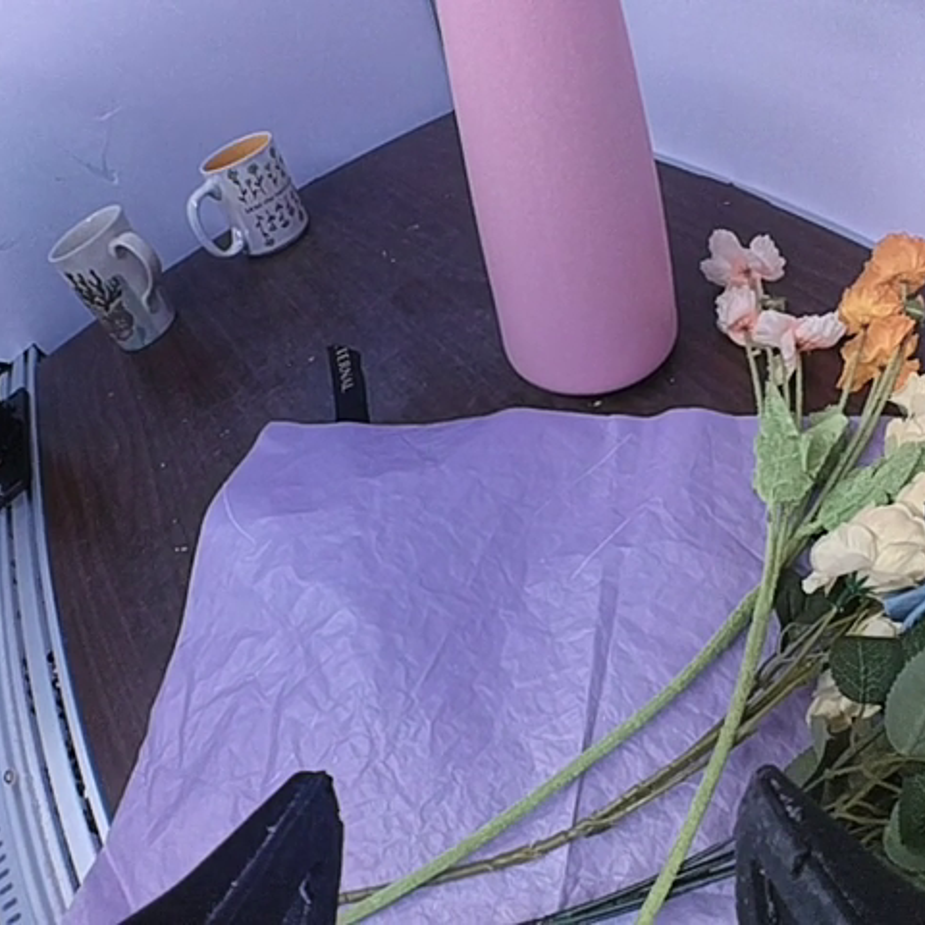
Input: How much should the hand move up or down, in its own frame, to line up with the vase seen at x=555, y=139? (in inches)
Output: Move 4.4 inches up.
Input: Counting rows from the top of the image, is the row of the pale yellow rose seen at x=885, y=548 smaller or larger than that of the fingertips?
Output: The row number is smaller for the pale yellow rose seen at x=885, y=548.
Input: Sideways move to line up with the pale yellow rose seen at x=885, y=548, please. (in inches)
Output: I'd say 6.0 inches to the right.
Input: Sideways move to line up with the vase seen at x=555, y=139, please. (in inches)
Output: I'd say 0.5 inches to the right.
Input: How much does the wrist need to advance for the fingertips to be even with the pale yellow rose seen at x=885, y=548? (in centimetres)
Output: 15.1 centimetres.
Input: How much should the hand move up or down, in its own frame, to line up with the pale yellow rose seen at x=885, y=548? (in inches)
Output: Go 1.9 inches down.
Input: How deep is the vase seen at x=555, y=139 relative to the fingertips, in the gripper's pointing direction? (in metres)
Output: Approximately 0.272 metres.
